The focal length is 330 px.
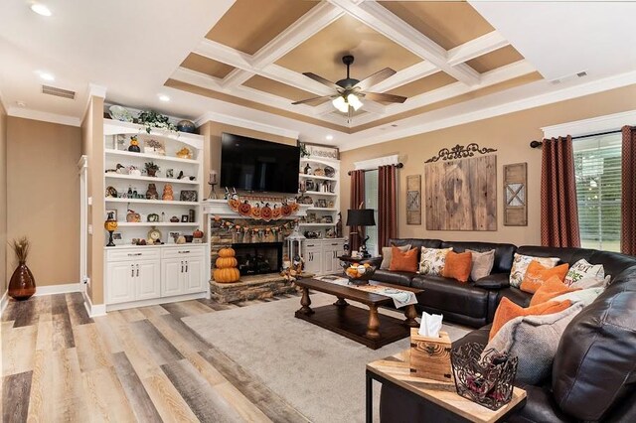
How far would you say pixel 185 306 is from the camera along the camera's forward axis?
16.2 feet

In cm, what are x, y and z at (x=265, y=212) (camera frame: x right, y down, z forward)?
(-95, 3, 602)

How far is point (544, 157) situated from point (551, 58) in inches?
58.1

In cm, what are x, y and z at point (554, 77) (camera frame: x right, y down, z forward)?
(281, -159, 391)

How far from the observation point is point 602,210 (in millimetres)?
4113

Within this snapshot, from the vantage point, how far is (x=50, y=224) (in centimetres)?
560

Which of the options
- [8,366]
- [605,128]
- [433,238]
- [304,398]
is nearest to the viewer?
[304,398]

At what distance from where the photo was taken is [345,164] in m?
7.77

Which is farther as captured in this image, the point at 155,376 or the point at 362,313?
the point at 362,313

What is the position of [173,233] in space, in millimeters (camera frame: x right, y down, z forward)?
(-2493, 385, 5672)

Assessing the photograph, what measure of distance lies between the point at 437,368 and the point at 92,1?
355 centimetres

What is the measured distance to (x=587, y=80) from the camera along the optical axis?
404 centimetres

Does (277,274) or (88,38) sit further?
(277,274)

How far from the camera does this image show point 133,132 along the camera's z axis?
5.01 m

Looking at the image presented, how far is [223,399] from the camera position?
2391 millimetres

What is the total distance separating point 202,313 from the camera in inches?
179

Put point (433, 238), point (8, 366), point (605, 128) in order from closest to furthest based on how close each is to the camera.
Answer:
point (8, 366), point (605, 128), point (433, 238)

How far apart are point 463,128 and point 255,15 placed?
12.4ft

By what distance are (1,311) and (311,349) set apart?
4403mm

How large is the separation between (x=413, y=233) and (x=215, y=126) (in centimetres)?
406

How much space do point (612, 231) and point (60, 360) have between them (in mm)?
6167

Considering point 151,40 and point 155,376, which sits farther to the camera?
point 151,40

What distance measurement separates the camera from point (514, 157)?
4.85 meters
